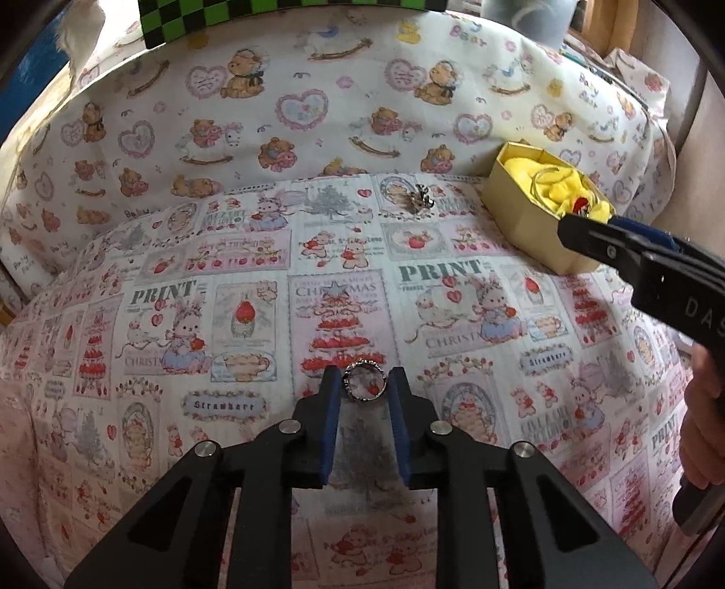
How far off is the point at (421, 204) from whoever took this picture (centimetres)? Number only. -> 19.4
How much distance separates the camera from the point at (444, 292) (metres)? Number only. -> 0.153
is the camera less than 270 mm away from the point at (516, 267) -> Yes.
